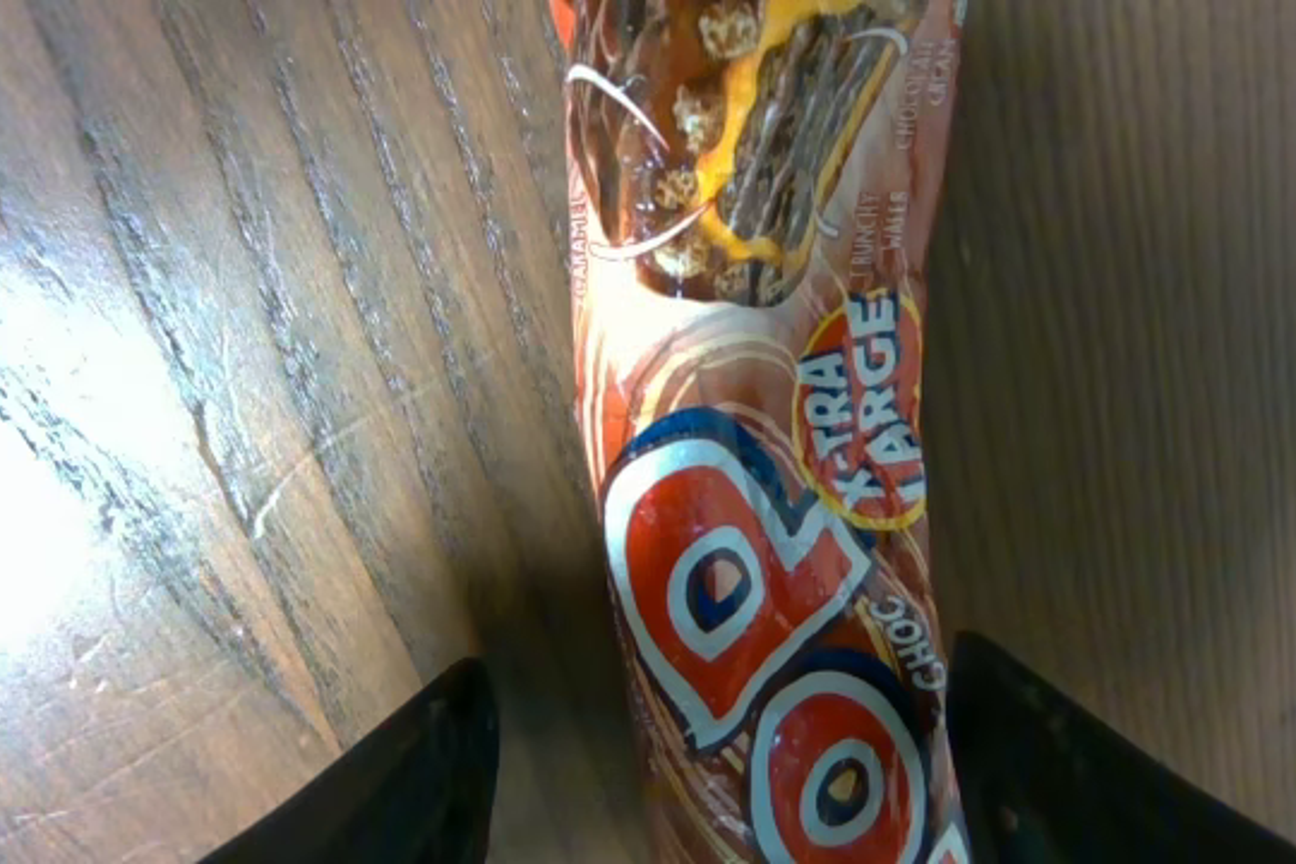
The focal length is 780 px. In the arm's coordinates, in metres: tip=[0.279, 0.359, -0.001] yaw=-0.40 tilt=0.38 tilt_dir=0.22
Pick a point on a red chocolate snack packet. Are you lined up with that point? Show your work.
Red chocolate snack packet: pixel (759, 106)
Where the gripper would land: (689, 714)
Gap right in the picture ≈ 0.001 m
Gap up in the picture ≈ 0.067 m
Picture right, in the arm's axes = (cos(yaw), sin(yaw)) = (cos(-0.40), sin(-0.40)) = (0.921, -0.389)
Picture up, in the arm's axes = (-sin(yaw), cos(yaw)) = (0.389, 0.921)
Move = gap right × picture right + gap up × picture up = 0.001 × (0.921, -0.389) + 0.067 × (0.389, 0.921) = (0.027, 0.061) m
New position = tip + move = (0.279, 0.359) + (0.027, 0.061) = (0.306, 0.420) m
Distance to move = √(0.027² + 0.061²) = 0.067 m
Lined up (within 0.02 m)? 0.067 ≥ 0.02, so no
